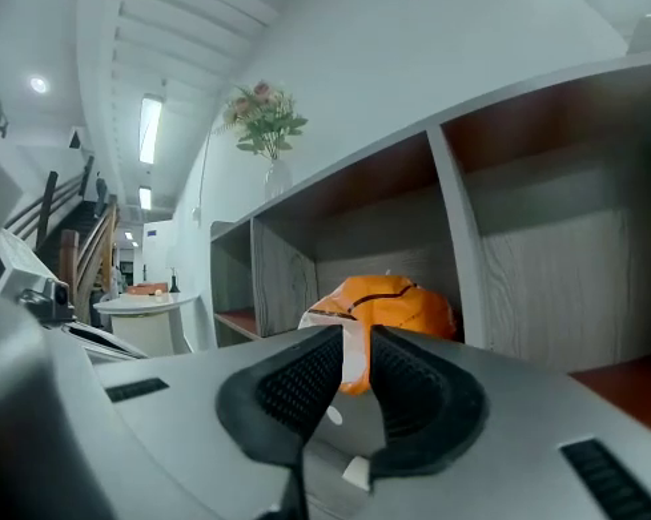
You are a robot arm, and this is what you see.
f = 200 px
(1) Which is closest to the camera between pixel [207, 112] and pixel [422, 196]? Answer in a sentence.
Solution: Pixel [422, 196] is closer to the camera.
(2) Using depth, how far is pixel [207, 64] from pixel [207, 112]? Round it. Tell me briefly.
Solution: Just about 0.63 m.
(3) Give the depth of pixel [337, 224] relative to the camera. Round it. Tell me briefly.
Solution: Looks like 0.38 m.
(4) How far from pixel [337, 224] is pixel [292, 226]? Round it. Tell me briefly.
Solution: Around 0.09 m.
